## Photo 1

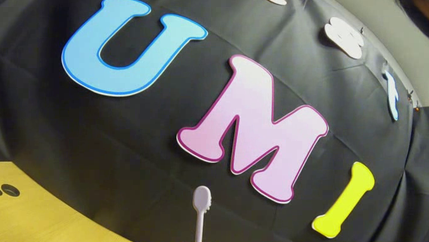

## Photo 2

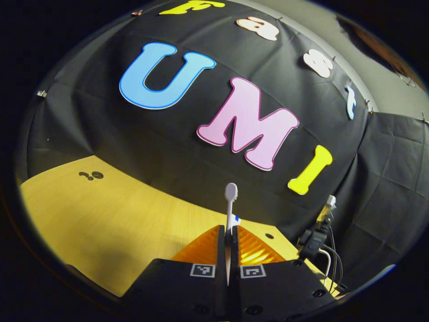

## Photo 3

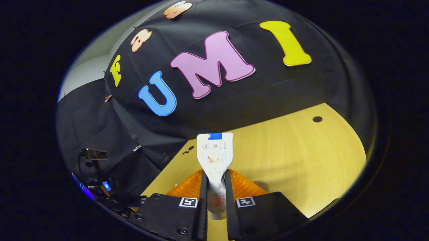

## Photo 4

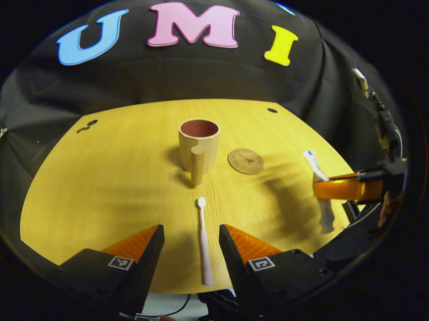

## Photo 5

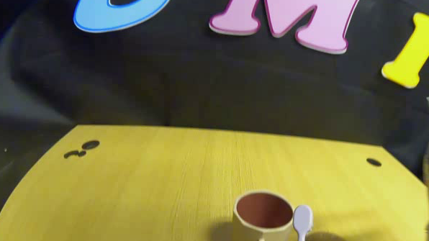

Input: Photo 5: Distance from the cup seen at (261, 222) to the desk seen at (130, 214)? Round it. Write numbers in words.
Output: nine inches
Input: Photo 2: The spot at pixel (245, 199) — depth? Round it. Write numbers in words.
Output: twenty-four inches
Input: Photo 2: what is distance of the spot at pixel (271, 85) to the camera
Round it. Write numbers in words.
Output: eighteen inches
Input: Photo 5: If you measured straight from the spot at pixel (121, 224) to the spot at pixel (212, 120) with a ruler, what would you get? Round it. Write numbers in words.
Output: sixteen inches
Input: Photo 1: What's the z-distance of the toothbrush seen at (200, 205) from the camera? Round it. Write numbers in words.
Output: five inches
